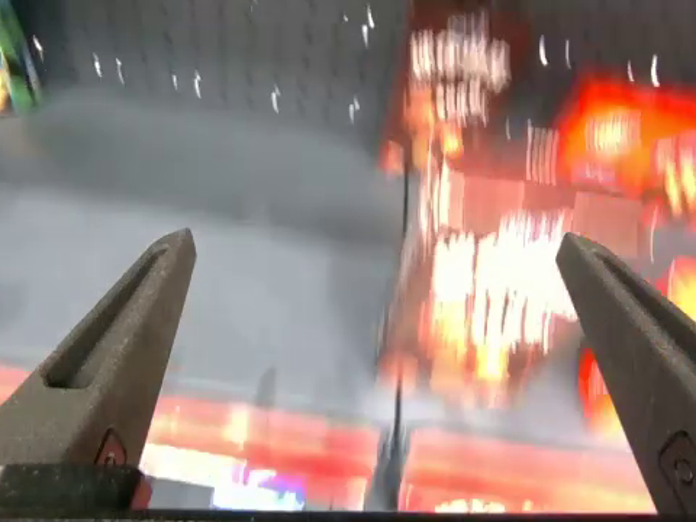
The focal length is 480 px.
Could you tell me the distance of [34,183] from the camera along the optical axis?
353 mm

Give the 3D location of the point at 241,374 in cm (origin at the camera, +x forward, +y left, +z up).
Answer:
(27.9, 6.3, -6.7)

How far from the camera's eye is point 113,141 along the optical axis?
39.0cm

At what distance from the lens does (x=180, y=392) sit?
0.269 metres

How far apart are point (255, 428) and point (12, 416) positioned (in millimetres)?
206

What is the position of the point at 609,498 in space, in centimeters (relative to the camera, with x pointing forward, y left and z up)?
(25.6, -14.2, -12.9)

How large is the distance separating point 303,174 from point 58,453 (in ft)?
1.126

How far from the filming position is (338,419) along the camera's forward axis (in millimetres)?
269

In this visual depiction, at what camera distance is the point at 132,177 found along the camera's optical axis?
1.208 feet

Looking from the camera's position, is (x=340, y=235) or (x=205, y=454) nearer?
(x=205, y=454)

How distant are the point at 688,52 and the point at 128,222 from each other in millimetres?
453

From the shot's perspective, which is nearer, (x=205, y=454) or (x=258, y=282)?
(x=205, y=454)

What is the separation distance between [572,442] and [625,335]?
215 millimetres

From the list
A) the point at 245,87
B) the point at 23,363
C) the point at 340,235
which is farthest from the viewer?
the point at 245,87

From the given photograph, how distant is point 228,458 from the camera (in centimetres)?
27.0

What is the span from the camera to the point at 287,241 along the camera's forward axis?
34.6 centimetres

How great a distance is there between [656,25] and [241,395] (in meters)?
0.405

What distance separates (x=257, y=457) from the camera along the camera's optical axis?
10.67 inches

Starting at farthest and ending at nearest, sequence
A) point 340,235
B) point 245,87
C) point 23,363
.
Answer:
point 245,87 → point 340,235 → point 23,363

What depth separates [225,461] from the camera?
10.65 inches

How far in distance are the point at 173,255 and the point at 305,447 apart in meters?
0.189

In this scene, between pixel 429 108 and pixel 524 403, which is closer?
pixel 524 403

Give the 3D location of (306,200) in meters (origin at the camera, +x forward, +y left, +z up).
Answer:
(0.374, 0.033, 0.047)
